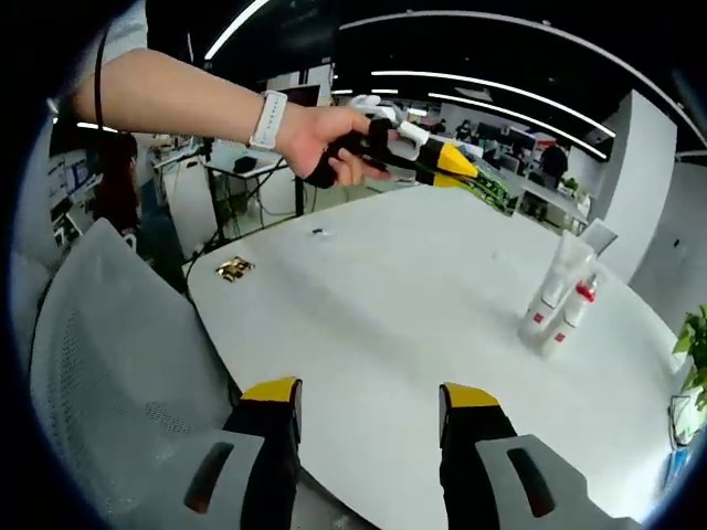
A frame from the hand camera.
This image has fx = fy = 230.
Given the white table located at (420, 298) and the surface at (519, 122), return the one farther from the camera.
The surface at (519, 122)
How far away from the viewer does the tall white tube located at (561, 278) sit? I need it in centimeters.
Around 26.2 cm
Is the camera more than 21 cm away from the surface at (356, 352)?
Yep
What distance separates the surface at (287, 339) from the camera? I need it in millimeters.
Around 287 mm
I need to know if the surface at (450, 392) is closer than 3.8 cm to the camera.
Nope
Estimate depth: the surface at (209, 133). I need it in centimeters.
Around 15.4 cm
